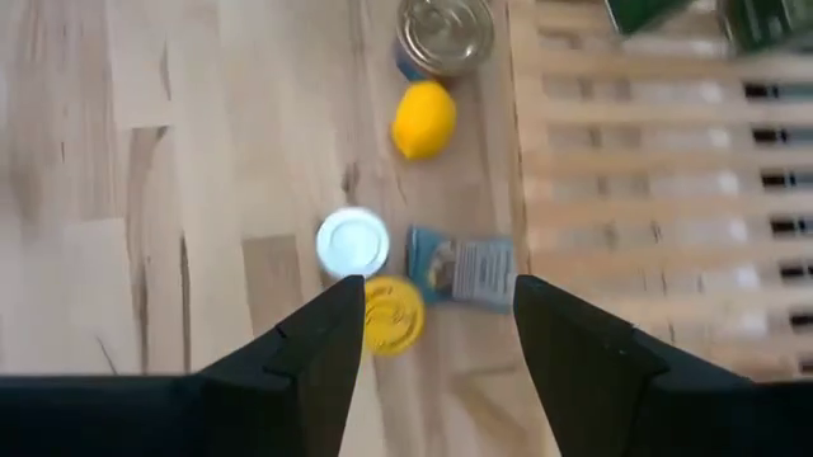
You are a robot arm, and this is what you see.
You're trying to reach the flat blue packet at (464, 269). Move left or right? right
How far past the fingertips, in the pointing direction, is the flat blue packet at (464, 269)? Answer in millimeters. about 216 mm
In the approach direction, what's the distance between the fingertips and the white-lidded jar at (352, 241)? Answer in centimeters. about 13.6 cm
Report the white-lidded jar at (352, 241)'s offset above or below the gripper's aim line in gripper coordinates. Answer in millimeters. 40 mm down
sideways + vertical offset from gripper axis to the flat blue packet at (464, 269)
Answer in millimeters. 39 mm right, then 98 mm down
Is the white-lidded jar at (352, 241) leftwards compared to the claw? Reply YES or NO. YES
